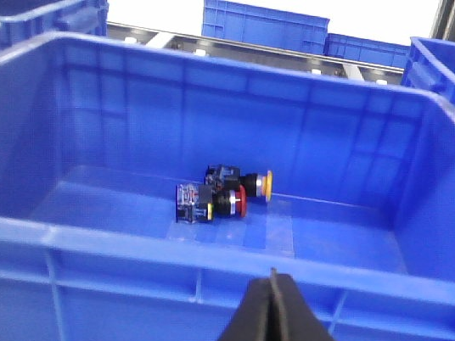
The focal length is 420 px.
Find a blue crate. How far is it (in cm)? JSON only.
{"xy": [228, 20], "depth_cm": 143.6}
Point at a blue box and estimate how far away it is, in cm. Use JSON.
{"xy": [345, 47], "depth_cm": 178.1}
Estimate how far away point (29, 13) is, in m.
0.498
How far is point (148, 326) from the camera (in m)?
0.224
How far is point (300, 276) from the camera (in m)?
0.193
